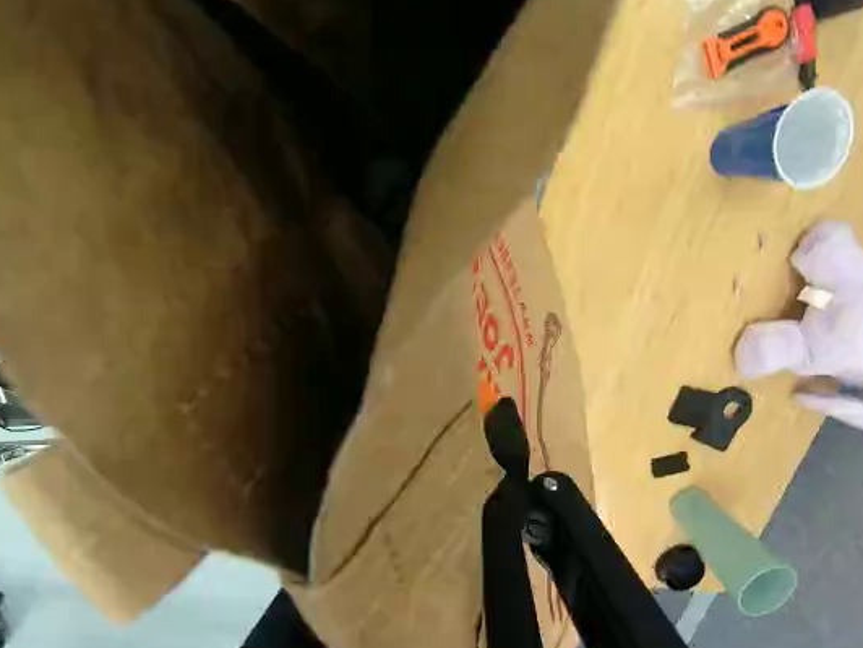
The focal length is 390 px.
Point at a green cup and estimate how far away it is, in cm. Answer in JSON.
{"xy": [730, 554], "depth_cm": 53.0}
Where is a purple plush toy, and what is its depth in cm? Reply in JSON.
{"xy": [860, 327], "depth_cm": 45.8}
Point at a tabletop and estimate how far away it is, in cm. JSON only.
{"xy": [641, 229], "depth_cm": 51.0}
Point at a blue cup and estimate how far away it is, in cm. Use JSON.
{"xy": [771, 140], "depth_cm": 39.2}
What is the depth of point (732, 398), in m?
0.600
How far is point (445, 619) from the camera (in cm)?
8.2
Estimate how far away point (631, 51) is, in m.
0.452
